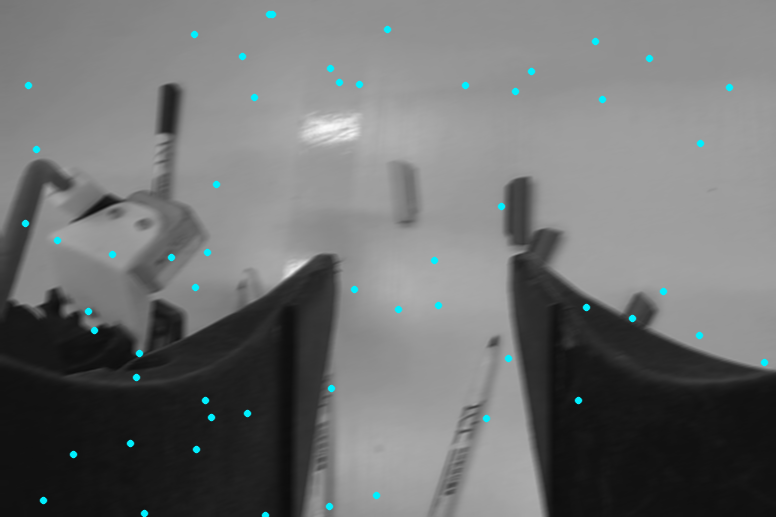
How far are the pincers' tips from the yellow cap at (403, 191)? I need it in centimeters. ~19.2 cm
